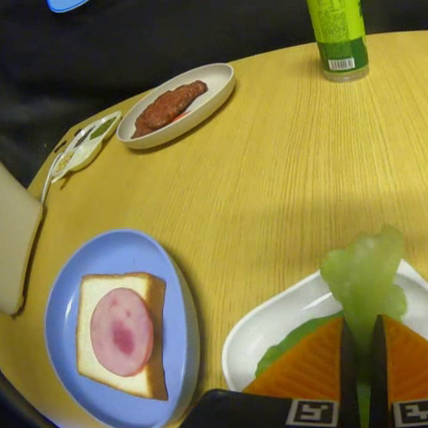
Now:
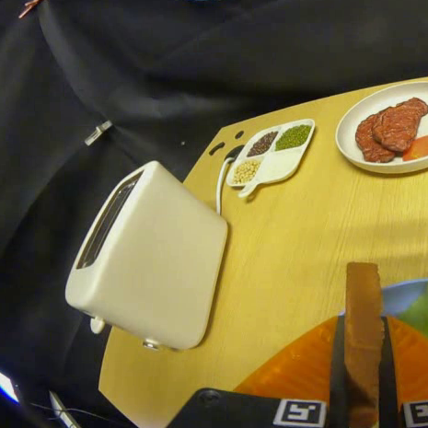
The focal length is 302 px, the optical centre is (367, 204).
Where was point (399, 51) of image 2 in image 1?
[205, 40]
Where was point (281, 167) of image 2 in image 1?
[84, 154]
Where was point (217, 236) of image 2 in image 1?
[32, 217]
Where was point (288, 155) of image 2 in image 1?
[92, 143]
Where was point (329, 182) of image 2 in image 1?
[110, 164]
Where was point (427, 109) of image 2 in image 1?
[203, 90]
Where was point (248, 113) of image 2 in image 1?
[93, 111]
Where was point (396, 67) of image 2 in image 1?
[204, 56]
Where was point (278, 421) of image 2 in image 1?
on the gripper
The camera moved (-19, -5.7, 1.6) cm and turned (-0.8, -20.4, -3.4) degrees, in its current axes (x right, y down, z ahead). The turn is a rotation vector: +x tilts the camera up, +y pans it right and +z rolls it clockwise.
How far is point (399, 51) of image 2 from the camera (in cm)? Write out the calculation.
In image 1: (205, 40)
Lens distortion: too large to triangulate
Estimated depth ≈ 52.8 cm
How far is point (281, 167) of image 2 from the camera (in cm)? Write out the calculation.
In image 1: (84, 154)
Lens distortion: too large to triangulate
Estimated depth ≈ 45.9 cm
